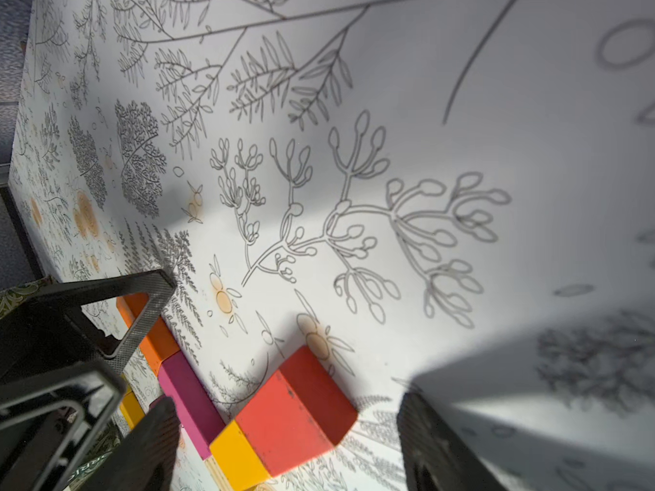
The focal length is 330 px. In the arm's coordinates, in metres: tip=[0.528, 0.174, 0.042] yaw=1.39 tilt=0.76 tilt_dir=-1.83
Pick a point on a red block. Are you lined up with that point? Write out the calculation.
Red block: at (299, 414)
Going straight down, the gripper lands at: (337, 365)
Offset right in the picture ≈ -0.005 m
Offset up in the picture ≈ -0.015 m
Picture right, in the arm's axes = (cos(yaw), sin(yaw)) = (cos(1.39), sin(1.39)) = (0.180, 0.984)
Picture up, in the arm's axes = (-sin(yaw), cos(yaw)) = (-0.984, 0.180)
Move = offset right × picture right + offset up × picture up = -0.005 × (0.180, 0.984) + (-0.015) × (-0.984, 0.180) = (0.014, -0.008) m
Goal = tip + move = (0.528, 0.174) + (0.014, -0.008) = (0.542, 0.166) m
Distance to move = √(0.014² + (-0.008)²) = 0.016 m
Lined up (within 0.02 m)? 0.016 < 0.02, so yes
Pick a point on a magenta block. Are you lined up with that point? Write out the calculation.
Magenta block: at (199, 416)
Going straight down, the gripper lands at: (337, 365)
Offset right in the picture ≈ -0.087 m
Offset up in the picture ≈ -0.091 m
Picture right, in the arm's axes = (cos(yaw), sin(yaw)) = (cos(1.39), sin(1.39)) = (0.180, 0.984)
Picture up, in the arm's axes = (-sin(yaw), cos(yaw)) = (-0.984, 0.180)
Move = offset right × picture right + offset up × picture up = -0.087 × (0.180, 0.984) + (-0.091) × (-0.984, 0.180) = (0.074, -0.102) m
Goal = tip + move = (0.528, 0.174) + (0.074, -0.102) = (0.602, 0.072) m
Distance to move = √(0.074² + (-0.102)²) = 0.126 m
Lined up (within 0.02 m)? 0.126 ≥ 0.02, so no
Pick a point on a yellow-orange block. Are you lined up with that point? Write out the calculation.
Yellow-orange block: at (244, 470)
Going straight down, the gripper lands at: (337, 365)
Offset right in the picture ≈ -0.038 m
Offset up in the picture ≈ -0.080 m
Picture right, in the arm's axes = (cos(yaw), sin(yaw)) = (cos(1.39), sin(1.39)) = (0.180, 0.984)
Picture up, in the arm's axes = (-sin(yaw), cos(yaw)) = (-0.984, 0.180)
Move = offset right × picture right + offset up × picture up = -0.038 × (0.180, 0.984) + (-0.080) × (-0.984, 0.180) = (0.072, -0.052) m
Goal = tip + move = (0.528, 0.174) + (0.072, -0.052) = (0.600, 0.122) m
Distance to move = √(0.072² + (-0.052)²) = 0.089 m
Lined up (within 0.02 m)? 0.089 ≥ 0.02, so no
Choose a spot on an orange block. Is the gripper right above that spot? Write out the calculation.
Orange block: at (157, 345)
Going straight down, the gripper lands at: (337, 365)
Offset right in the picture ≈ -0.129 m
Offset up in the picture ≈ -0.066 m (measured in the arm's xy plane; from this camera angle, the point appears above the landing spot)
Picture right, in the arm's axes = (cos(yaw), sin(yaw)) = (cos(1.39), sin(1.39)) = (0.180, 0.984)
Picture up, in the arm's axes = (-sin(yaw), cos(yaw)) = (-0.984, 0.180)
Move = offset right × picture right + offset up × picture up = -0.129 × (0.180, 0.984) + (-0.066) × (-0.984, 0.180) = (0.042, -0.139) m
Goal = tip + move = (0.528, 0.174) + (0.042, -0.139) = (0.570, 0.035) m
Distance to move = √(0.042² + (-0.139)²) = 0.145 m
Lined up (within 0.02 m)? 0.145 ≥ 0.02, so no
